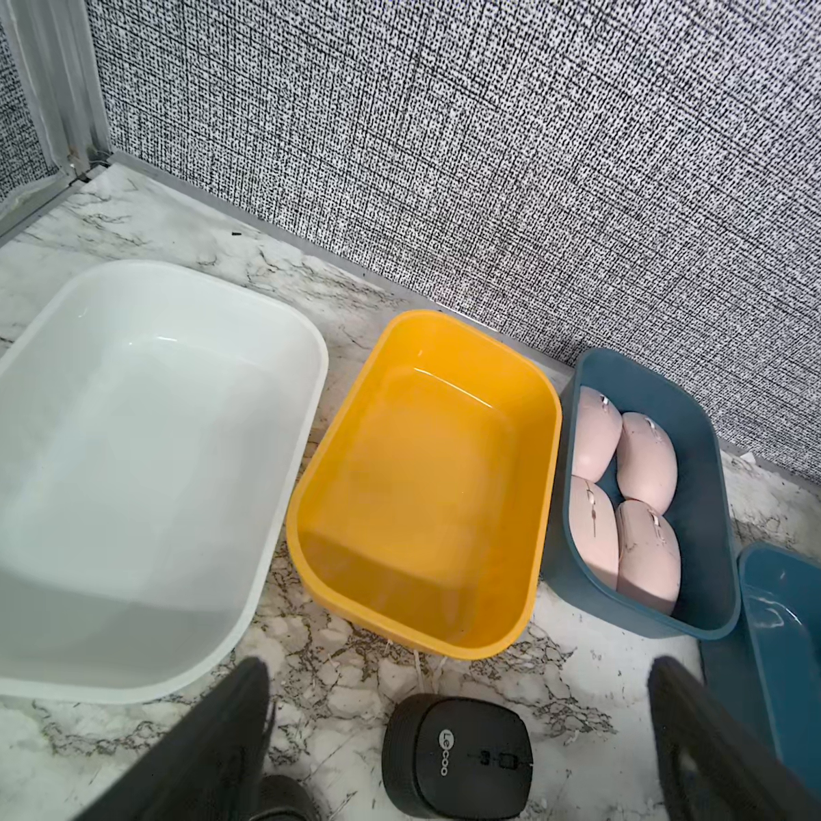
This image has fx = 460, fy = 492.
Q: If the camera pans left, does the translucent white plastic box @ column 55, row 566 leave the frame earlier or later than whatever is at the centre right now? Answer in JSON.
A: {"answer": "later"}
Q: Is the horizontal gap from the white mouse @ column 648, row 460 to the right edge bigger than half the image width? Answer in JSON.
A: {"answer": "no"}
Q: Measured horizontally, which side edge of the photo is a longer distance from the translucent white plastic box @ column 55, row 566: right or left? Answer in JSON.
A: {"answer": "right"}
